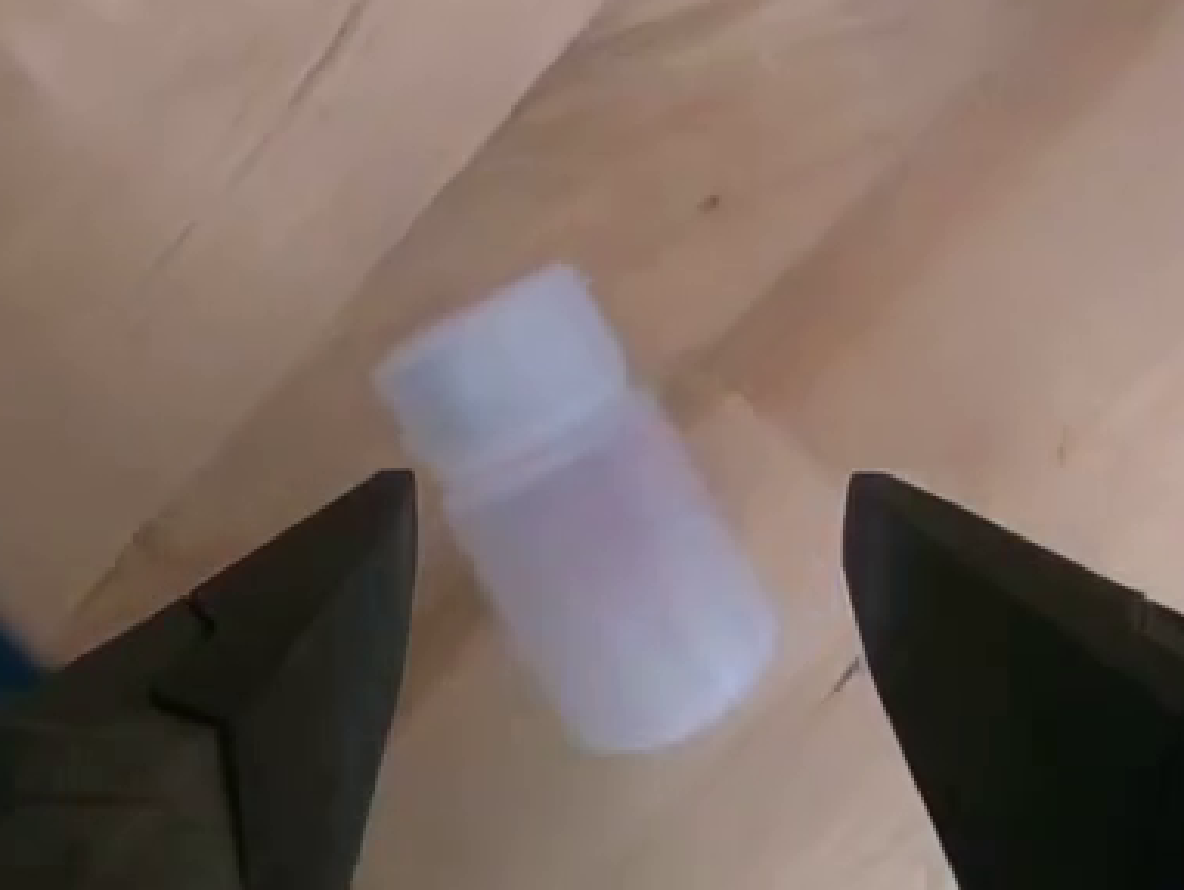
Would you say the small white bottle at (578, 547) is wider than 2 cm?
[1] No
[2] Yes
[2]

